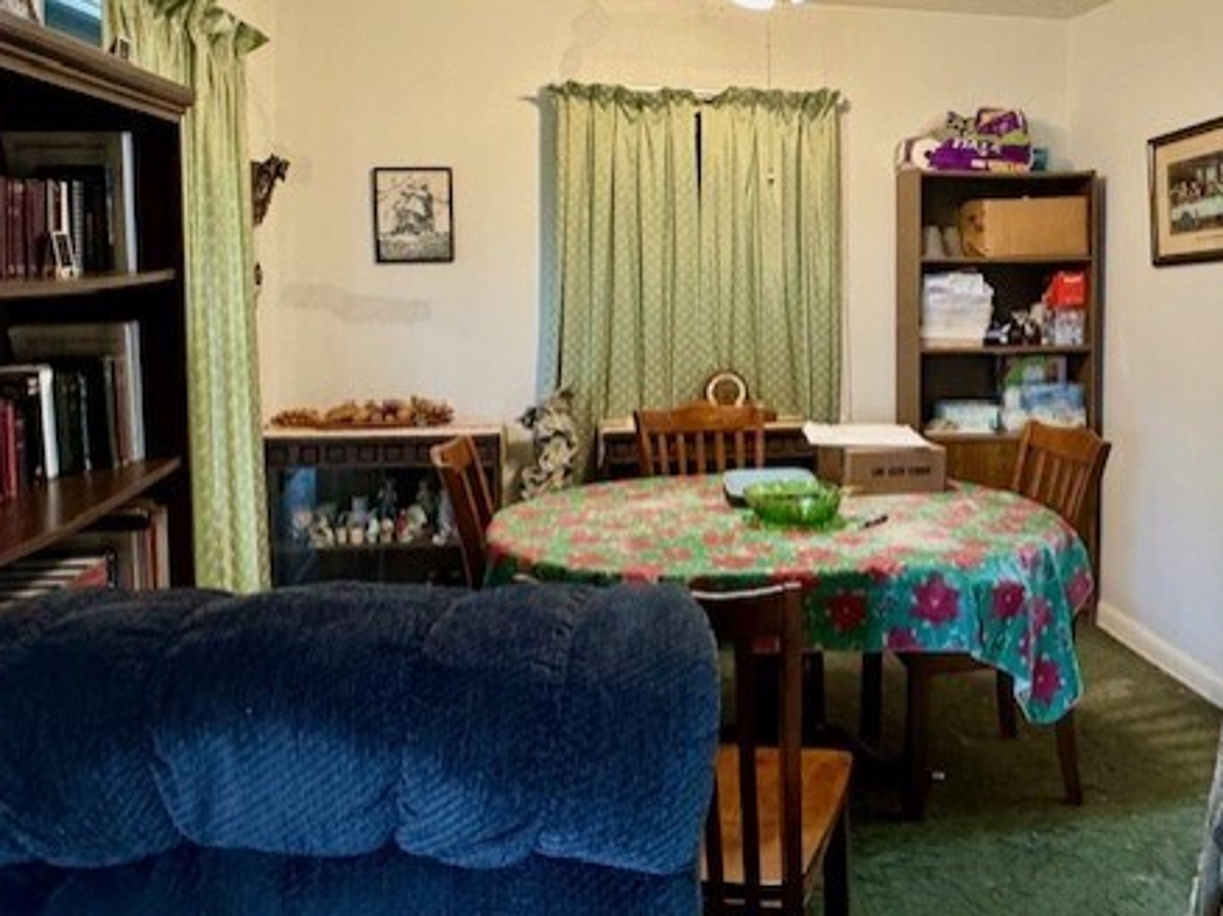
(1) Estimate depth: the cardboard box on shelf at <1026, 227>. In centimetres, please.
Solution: 405.1
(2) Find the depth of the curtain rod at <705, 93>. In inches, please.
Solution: 160.0
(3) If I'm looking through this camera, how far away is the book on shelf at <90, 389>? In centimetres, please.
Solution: 212.8
